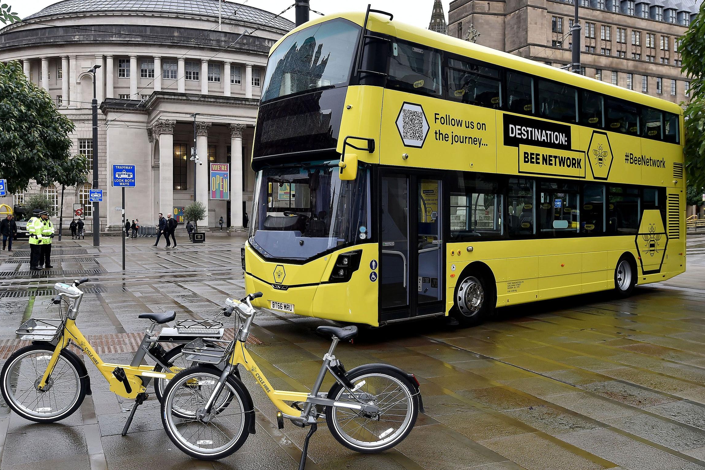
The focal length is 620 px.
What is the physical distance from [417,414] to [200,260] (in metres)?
21.1

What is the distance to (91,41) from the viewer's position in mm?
67746

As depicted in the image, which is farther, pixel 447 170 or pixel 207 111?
pixel 207 111

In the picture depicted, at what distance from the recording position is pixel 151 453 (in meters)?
4.67

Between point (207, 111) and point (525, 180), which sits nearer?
point (525, 180)

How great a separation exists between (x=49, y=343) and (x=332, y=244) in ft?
13.6

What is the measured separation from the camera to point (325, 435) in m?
5.18

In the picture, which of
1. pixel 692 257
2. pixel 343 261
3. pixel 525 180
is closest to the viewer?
pixel 343 261

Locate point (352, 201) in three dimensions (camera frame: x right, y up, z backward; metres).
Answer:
(0.00, 0.46, -8.52)

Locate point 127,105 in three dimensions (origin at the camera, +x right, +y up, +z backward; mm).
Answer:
(-23275, 13438, -63701)

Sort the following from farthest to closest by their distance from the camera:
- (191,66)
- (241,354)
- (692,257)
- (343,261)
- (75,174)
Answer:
(191,66) > (75,174) > (692,257) > (343,261) > (241,354)

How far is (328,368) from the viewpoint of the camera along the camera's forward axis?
14.7ft

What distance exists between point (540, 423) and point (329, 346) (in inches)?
157

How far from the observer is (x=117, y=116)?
63.1m

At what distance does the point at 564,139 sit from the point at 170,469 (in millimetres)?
9754

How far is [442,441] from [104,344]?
5555 mm

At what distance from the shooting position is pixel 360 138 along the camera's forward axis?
8466 millimetres

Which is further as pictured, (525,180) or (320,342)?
(525,180)

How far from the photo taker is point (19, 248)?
33.5 metres

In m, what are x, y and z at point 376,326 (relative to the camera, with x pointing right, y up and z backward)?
(0.34, -1.29, -8.66)

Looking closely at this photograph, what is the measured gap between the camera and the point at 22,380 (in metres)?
5.23

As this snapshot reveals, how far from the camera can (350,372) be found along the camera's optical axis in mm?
4484

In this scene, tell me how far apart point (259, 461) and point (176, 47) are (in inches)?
2772
